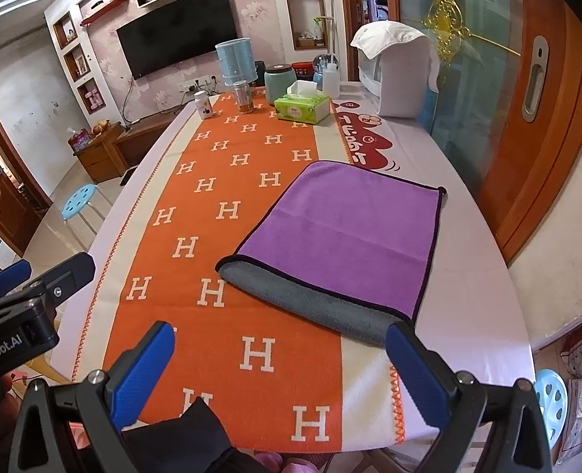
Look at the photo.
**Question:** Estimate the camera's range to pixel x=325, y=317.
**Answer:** 30.9 cm

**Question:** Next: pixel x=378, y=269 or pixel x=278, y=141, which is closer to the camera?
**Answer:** pixel x=378, y=269

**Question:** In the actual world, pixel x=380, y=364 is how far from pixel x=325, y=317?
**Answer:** 9.6 cm

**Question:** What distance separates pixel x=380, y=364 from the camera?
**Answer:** 27.3 cm

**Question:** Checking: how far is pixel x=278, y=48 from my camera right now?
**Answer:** 174.2 cm

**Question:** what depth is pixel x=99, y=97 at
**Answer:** 179.2 cm

